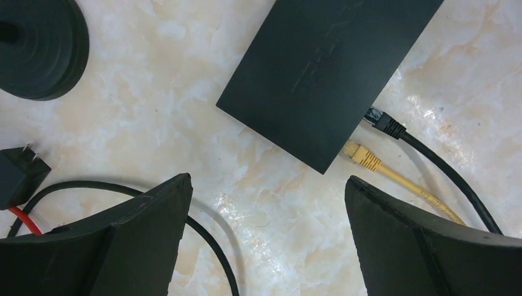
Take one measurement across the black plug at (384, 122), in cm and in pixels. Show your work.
True span ≈ 3.1 cm
Endpoints: (367, 111), (401, 134)
Apparent span = √((401 − 367)² + (134 − 111)²) = 41 px
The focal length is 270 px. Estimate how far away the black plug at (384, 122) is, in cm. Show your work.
Distance from the camera = focal length × true span ÷ apparent span = 270 × 3.1 ÷ 41 = 20.4 cm
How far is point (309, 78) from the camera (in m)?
0.194
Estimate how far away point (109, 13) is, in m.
0.234
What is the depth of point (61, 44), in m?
0.227
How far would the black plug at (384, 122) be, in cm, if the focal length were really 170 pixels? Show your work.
Distance from the camera = focal length × true span ÷ apparent span = 170 × 3.1 ÷ 41 = 12.9 cm
